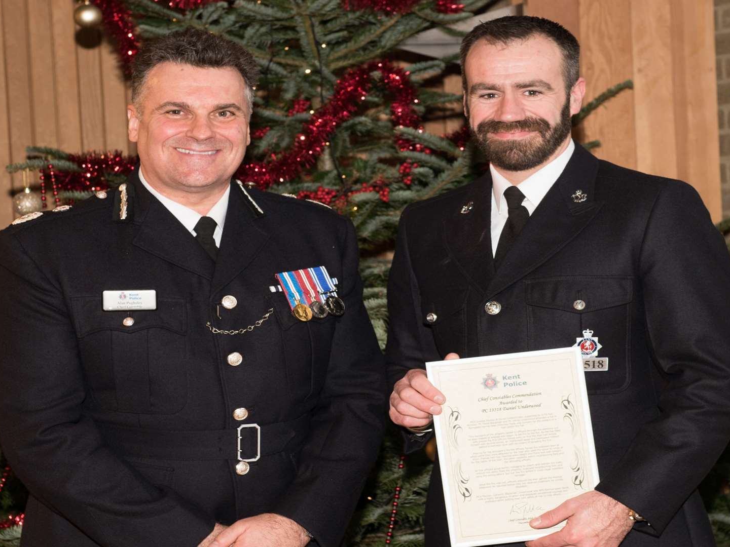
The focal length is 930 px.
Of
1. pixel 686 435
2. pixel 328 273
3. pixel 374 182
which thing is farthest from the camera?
pixel 374 182

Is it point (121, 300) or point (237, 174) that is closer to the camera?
point (121, 300)

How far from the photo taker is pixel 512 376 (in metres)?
1.97

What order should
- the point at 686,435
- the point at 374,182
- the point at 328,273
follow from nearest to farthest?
the point at 686,435 → the point at 328,273 → the point at 374,182

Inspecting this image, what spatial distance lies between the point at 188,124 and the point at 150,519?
0.92m

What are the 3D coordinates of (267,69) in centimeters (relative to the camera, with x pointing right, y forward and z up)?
(-39, 370, 81)

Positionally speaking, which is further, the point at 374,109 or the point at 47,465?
the point at 374,109

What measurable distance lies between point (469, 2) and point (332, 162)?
858mm

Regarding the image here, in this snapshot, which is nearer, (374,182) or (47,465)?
(47,465)

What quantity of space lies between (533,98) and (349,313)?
70 centimetres

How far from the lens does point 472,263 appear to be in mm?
2203

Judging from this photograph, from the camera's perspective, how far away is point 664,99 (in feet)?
12.3

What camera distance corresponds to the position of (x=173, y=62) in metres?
2.24

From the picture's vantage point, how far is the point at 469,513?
1974mm

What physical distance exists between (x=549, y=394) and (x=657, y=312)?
0.29 m

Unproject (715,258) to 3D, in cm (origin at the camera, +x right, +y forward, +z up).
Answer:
(75, 200, 3)

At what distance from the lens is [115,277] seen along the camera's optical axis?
2.16 m

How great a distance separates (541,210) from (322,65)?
5.73 feet

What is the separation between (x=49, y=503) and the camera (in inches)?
82.7

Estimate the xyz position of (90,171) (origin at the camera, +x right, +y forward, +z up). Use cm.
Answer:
(-102, 346, 38)

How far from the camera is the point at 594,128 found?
378 cm

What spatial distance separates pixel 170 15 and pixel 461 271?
1.94 m

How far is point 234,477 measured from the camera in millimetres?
2133
